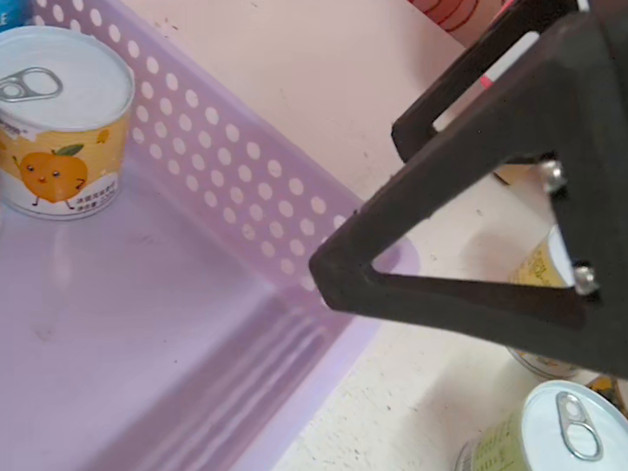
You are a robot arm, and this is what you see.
Estimate the camera's range to pixel column 81, row 30.
33.4 cm

Depth of pixel column 168, row 234 from the viewer?
33.4 cm

Can you see whether pixel column 448, row 9 or pixel column 362, row 275 is farther from the camera?
pixel column 448, row 9

How far apart are pixel column 609, row 210 and pixel column 168, row 234 in real space, point to point?
25.9 cm

